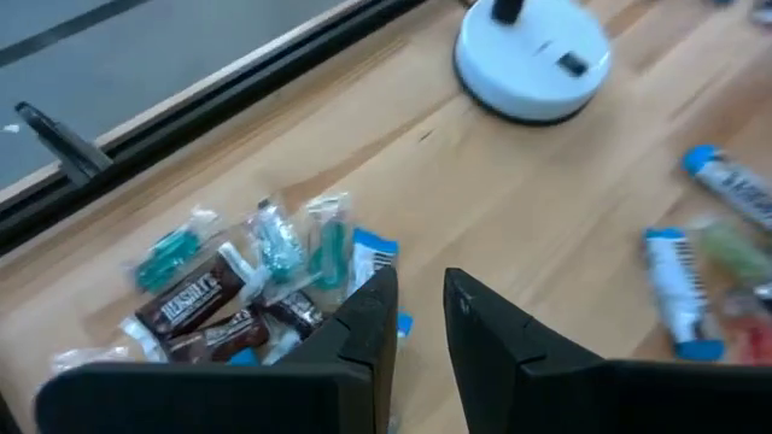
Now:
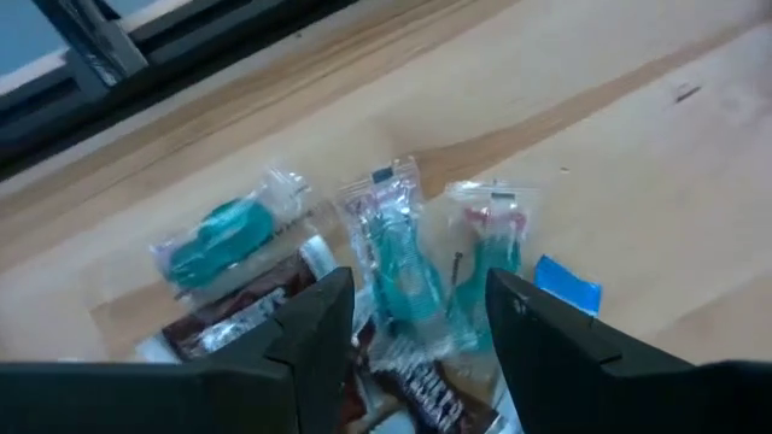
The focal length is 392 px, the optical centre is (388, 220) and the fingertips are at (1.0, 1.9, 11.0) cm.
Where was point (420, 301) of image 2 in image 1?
[292, 265]
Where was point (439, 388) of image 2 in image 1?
[307, 305]
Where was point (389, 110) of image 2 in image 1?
[265, 167]
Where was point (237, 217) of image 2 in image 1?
[176, 239]
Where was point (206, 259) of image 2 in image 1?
[158, 267]
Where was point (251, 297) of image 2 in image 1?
[190, 281]
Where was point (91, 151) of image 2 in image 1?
[75, 221]
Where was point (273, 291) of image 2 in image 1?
[203, 275]
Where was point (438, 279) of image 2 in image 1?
[302, 253]
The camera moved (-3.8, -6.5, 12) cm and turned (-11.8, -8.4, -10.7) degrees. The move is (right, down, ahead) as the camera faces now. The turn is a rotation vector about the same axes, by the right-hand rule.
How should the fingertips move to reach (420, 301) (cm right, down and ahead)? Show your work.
Match in image 1: (292, 265)
Lens distortion: small
Without the rotation = (292, 265) rotated by (11.8, 8.4, 10.7) degrees = (352, 171)
Disparity in y = 171 − 301 = -130 px
Pixels from centre = 171 − 220 = -49 px
Depth = (focal length × move down − pixels from centre × move ahead) / disparity = (392 × (-6.5) − (-49) × 12) / (-130) = (-2548 − (-588)) / (-130) = -1960 / (-130) = 15.1 cm
Right of the camera = (x − centre x) × depth / focal length = (420 − 388) × 15.1 / 392 = 1.2 cm
Down from the camera = (y − centre y) × depth / focal length = (301 − 220) × 15.1 / 392 = 3.1 cm
Offset = (right, down, depth) − fingertips = (1.2, 3.1, 15.1) − (1.0, 1.9, 11.0) = (0.2, 1.2, 4.1) cm
Between the fingers? no
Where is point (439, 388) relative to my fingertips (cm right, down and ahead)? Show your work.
Match in image 1: (307, 305)
Lens distortion: small
Without the rotation = (307, 305) rotated by (11.8, 8.4, 10.7) degrees = (360, 212)
Disparity in y = 212 − 388 = -176 px
Pixels from centre = 212 − 220 = -8 px
Depth = (focal length × move down − pixels from centre × move ahead) / disparity = (392 × (-6.5) − (-8) × 12) / (-176) = (-2548 − (-96)) / (-176) = -2452 / (-176) = 13.9 cm
Right of the camera = (x − centre x) × depth / focal length = (439 − 388) × 13.9 / 392 = 1.8 cm
Down from the camera = (y − centre y) × depth / focal length = (388 − 220) × 13.9 / 392 = 6.0 cm
Offset = (right, down, depth) − fingertips = (1.8, 6.0, 13.9) − (1.0, 1.9, 11.0) = (0.8, 4.1, 2.9) cm
Between the fingers? no
